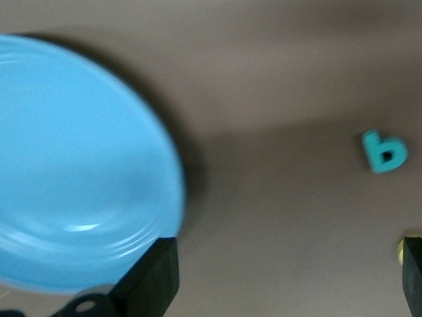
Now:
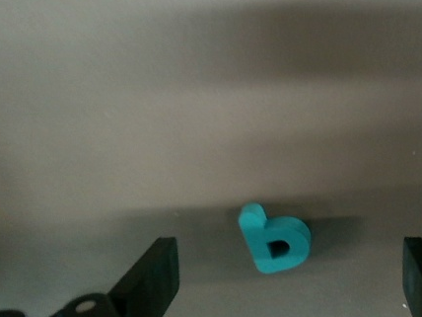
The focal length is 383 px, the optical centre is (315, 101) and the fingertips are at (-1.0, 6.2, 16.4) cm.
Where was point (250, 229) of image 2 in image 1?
[369, 147]
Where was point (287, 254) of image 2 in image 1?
[392, 159]
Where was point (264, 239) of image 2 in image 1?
[378, 152]
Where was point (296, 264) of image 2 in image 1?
[398, 165]
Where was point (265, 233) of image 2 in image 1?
[379, 148]
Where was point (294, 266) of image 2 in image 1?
[396, 166]
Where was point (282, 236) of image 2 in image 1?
[389, 149]
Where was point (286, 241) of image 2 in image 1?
[392, 152]
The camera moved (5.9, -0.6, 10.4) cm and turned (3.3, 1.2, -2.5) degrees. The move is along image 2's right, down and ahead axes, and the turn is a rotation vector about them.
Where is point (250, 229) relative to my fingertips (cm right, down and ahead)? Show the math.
In image 1: (369, 147)
Lens distortion: small
With the camera's turn undone = (369, 147) rotated by (-3.3, -1.2, 2.5) degrees = (359, 172)
Disparity in x = 359 - 250 = 109 px
Pixels from centre = 359 - 315 = 44 px
Depth = (focal length · move right - pixels from centre · move ahead) / disparity = (383 · 5.9 - 44 · 10.4) / 109 = (2259.7 - 457.6) / 109 = 1802.1 / 109 = 16.5 cm
Right of the camera = (x - centre x) · depth / focal length = (250 - 315) · 16.5 / 383 = -2.8 cm
Down from the camera = (y - centre y) · depth / focal length = (229 - 101) · 16.5 / 383 = 5.5 cm
Offset = (right, down, depth) - fingertips = (-2.8, 5.5, 16.5) - (-1.0, 6.2, 16.4) = (-1.8, -0.7, 0.1) cm
Between the fingers? yes
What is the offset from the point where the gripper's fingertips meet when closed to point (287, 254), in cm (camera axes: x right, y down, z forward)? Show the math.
In image 1: (392, 159)
Lens distortion: small
With the camera's turn undone = (392, 159) rotated by (-3.3, -1.2, 2.5) degrees = (381, 185)
Disparity in x = 381 - 287 = 94 px
Pixels from centre = 381 - 315 = 66 px
Depth = (focal length · move right - pixels from centre · move ahead) / disparity = (383 · 5.9 - 66 · 10.4) / 94 = (2259.7 - 686.4) / 94 = 1573.3 / 94 = 16.7 cm
Right of the camera = (x - centre x) · depth / focal length = (287 - 315) · 16.7 / 383 = -1.2 cm
Down from the camera = (y - centre y) · depth / focal length = (254 - 101) · 16.7 / 383 = 6.7 cm
Offset = (right, down, depth) - fingertips = (-1.2, 6.7, 16.7) - (-1.0, 6.2, 16.4) = (-0.2, 0.5, 0.3) cm
Between the fingers? yes
